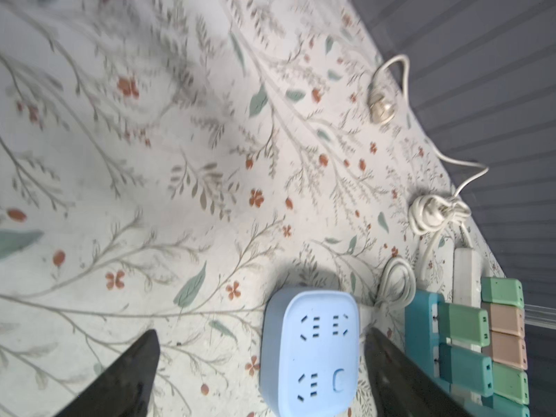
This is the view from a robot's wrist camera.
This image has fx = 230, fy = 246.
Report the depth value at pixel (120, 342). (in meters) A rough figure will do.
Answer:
0.15
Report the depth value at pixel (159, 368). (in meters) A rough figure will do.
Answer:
0.16
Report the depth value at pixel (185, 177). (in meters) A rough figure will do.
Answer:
0.18
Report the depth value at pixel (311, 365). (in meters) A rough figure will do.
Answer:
0.20
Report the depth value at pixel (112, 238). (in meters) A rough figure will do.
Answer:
0.15
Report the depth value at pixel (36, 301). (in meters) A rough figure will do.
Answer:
0.12
